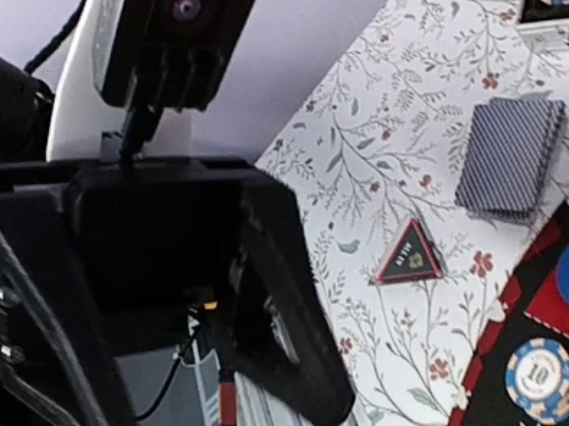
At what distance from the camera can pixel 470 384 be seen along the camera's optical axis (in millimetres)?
285

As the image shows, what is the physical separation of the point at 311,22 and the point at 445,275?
0.413m

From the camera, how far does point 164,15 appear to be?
0.378ft

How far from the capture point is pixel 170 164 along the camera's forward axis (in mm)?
164

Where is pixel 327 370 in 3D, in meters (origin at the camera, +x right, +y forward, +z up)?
(0.012, 0.127, -0.042)

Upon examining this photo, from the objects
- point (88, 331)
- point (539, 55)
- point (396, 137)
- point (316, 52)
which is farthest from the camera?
point (316, 52)

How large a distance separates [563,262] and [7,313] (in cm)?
29.0

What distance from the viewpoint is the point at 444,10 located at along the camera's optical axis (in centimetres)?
46.9

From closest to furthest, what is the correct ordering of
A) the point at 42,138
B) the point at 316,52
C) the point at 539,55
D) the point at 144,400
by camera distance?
the point at 42,138, the point at 539,55, the point at 144,400, the point at 316,52

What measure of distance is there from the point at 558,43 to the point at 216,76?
12.48 inches

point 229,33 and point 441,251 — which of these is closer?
point 229,33

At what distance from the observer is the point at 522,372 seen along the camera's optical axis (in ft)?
0.798

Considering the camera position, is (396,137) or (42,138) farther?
(396,137)

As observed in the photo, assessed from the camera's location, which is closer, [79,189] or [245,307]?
[79,189]

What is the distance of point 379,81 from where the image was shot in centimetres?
50.4

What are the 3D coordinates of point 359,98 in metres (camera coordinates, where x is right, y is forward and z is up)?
(0.082, 0.521, 0.124)

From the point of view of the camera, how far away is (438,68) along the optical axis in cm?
44.1

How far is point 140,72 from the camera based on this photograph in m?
0.123

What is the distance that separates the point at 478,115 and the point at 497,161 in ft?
0.150

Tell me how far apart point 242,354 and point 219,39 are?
10.4 centimetres

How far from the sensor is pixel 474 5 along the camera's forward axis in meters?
0.437

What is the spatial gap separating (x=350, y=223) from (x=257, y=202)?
0.298 m

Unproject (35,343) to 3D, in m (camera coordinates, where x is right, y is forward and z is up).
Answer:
(-0.071, 0.124, -0.037)
